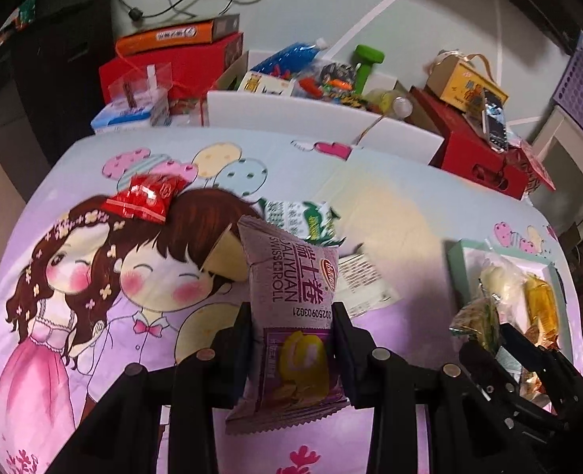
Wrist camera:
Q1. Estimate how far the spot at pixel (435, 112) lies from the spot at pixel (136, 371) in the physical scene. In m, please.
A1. 0.617 m.

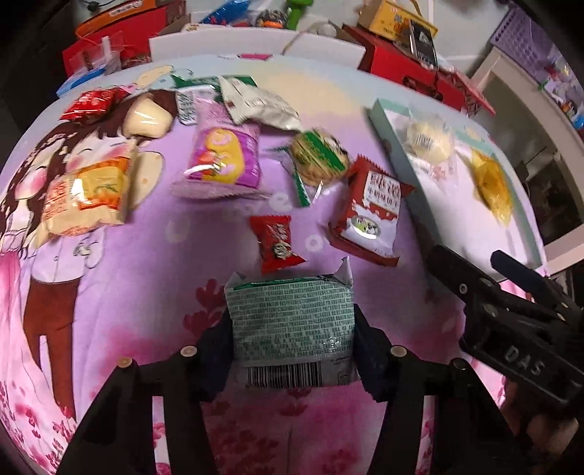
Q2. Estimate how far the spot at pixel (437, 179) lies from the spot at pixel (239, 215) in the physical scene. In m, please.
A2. 0.223 m.

